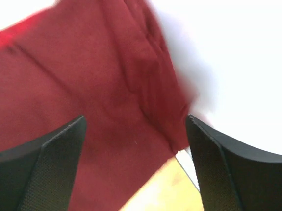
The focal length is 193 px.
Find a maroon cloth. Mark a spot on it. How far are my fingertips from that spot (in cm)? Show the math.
Where the fingertips would meet: at (134, 120), depth ~ 14.9 cm
Maroon cloth: at (82, 88), depth ~ 23.1 cm
Forward = object depth - fingertip depth = 23.1 - 14.9 = 8.2 cm
Right of the fingertips ~ -6.6 cm
Down from the fingertips ~ -2.6 cm
Straight-line distance = sqrt(forward**2 + right**2 + down**2) = sqrt(8.2**2 + (-6.6)**2 + (-2.6)**2) = 10.8 cm
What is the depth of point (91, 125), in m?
0.23
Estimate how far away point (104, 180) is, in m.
0.23
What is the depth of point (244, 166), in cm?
6.3
